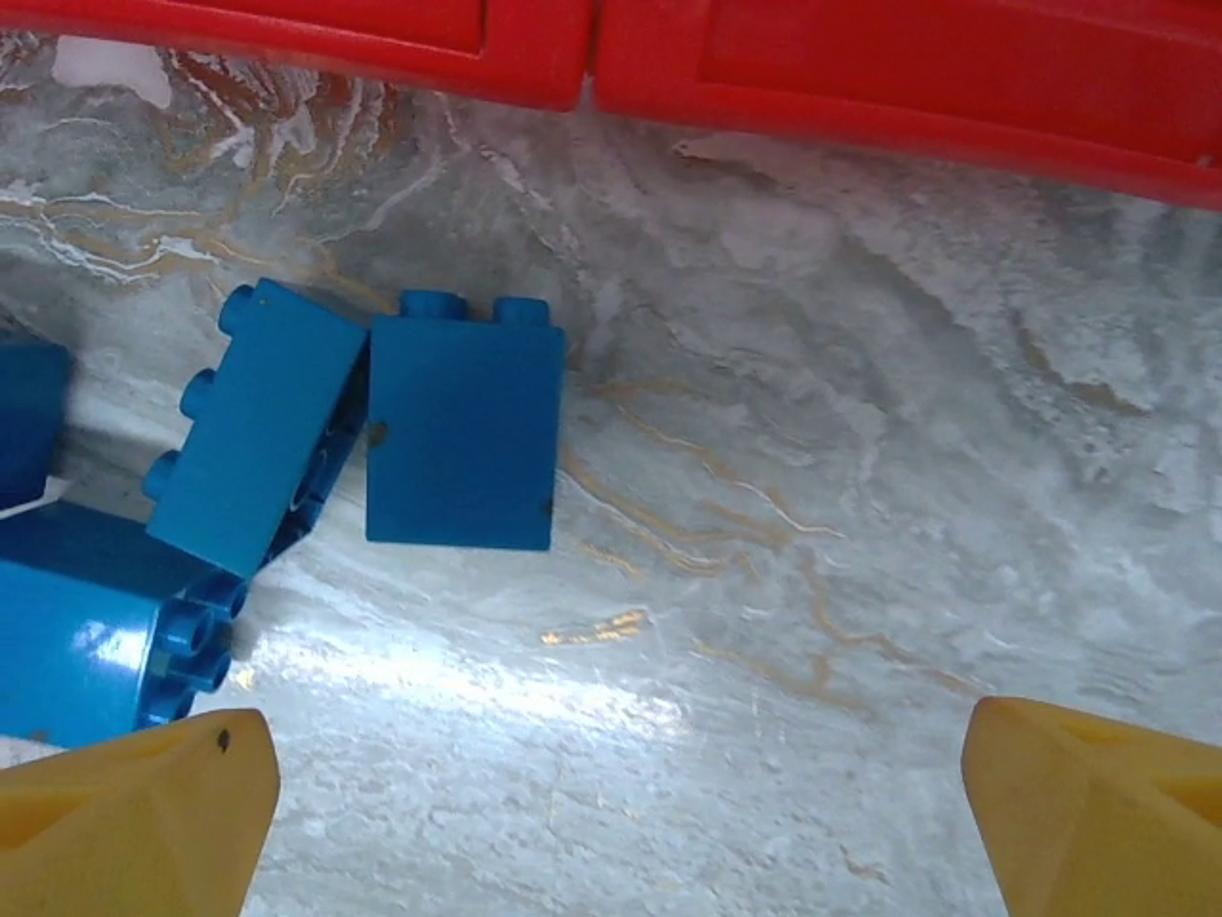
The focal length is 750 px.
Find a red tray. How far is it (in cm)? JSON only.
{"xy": [1079, 90], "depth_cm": 11.5}
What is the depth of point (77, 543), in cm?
13.6
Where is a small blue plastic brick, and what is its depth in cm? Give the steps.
Pixel: (277, 411)
Edge pixels: (201, 559), (322, 305)
Span in pixels = √((322 - 201)² + (559 - 305)²) = 281 px
True span ≈ 4.7 cm
Distance from the camera = focal length · true span / span in pixels = 750 · 4.7 / 281 = 12.5 cm
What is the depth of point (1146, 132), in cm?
12.1
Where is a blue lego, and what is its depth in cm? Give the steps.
Pixel: (464, 392)
Edge pixels: (455, 546), (469, 320)
Span in pixels = √((469 - 455)² + (546 - 320)²) = 226 px
True span ≈ 3.8 cm
Distance from the camera = focal length · true span / span in pixels = 750 · 3.8 / 226 = 12.6 cm
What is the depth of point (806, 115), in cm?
11.8
